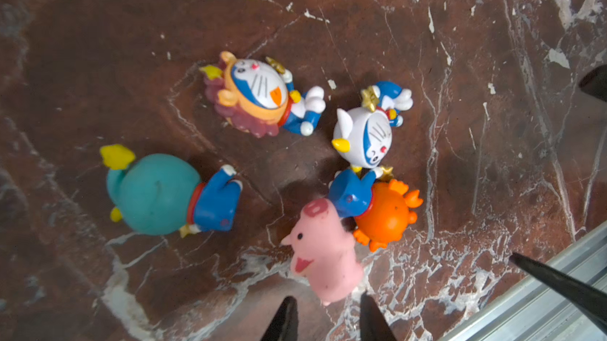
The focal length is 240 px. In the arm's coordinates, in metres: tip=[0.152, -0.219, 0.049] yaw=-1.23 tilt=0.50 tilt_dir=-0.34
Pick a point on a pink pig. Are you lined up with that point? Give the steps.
Pink pig: at (322, 252)
Spot straight below the gripper: (314, 289)
Error right in the image ≈ 0.004 m
Error up in the image ≈ 0.017 m
Image right, in the arm's axes = (cos(yaw), sin(yaw)) = (cos(-1.23), sin(-1.23)) = (0.334, -0.942)
Image up, in the arm's axes = (-sin(yaw), cos(yaw)) = (0.942, 0.334)
Move = error right × image right + error up × image up = 0.004 × (0.334, -0.942) + 0.017 × (0.942, 0.334) = (0.017, 0.002) m
Target = tip + move = (0.152, -0.219) + (0.017, 0.002) = (0.169, -0.217) m
Distance to move = √(0.017² + 0.002²) = 0.017 m
Lined up (within 0.02 m)? 0.017 < 0.02, so yes
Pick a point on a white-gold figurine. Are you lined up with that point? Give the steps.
White-gold figurine: at (363, 138)
Spot straight below the gripper: (314, 289)
Error right in the image ≈ 0.024 m
Error up in the image ≈ 0.064 m
Image right, in the arm's axes = (cos(yaw), sin(yaw)) = (cos(-1.23), sin(-1.23)) = (0.334, -0.942)
Image up, in the arm's axes = (-sin(yaw), cos(yaw)) = (0.942, 0.334)
Move = error right × image right + error up × image up = 0.024 × (0.334, -0.942) + 0.064 × (0.942, 0.334) = (0.068, -0.001) m
Target = tip + move = (0.152, -0.219) + (0.068, -0.001) = (0.220, -0.220) m
Distance to move = √(0.068² + (-0.001)²) = 0.068 m
Lined up (within 0.02 m)? 0.068 ≥ 0.02, so no
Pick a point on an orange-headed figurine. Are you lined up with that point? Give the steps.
Orange-headed figurine: at (386, 214)
Spot straight below the gripper: (314, 289)
Error right in the image ≈ 0.038 m
Error up in the image ≈ 0.029 m
Image right, in the arm's axes = (cos(yaw), sin(yaw)) = (cos(-1.23), sin(-1.23)) = (0.334, -0.942)
Image up, in the arm's axes = (-sin(yaw), cos(yaw)) = (0.942, 0.334)
Move = error right × image right + error up × image up = 0.038 × (0.334, -0.942) + 0.029 × (0.942, 0.334) = (0.040, -0.026) m
Target = tip + move = (0.152, -0.219) + (0.040, -0.026) = (0.192, -0.245) m
Distance to move = √(0.040² + (-0.026)²) = 0.048 m
Lined up (within 0.02 m)? 0.048 ≥ 0.02, so no
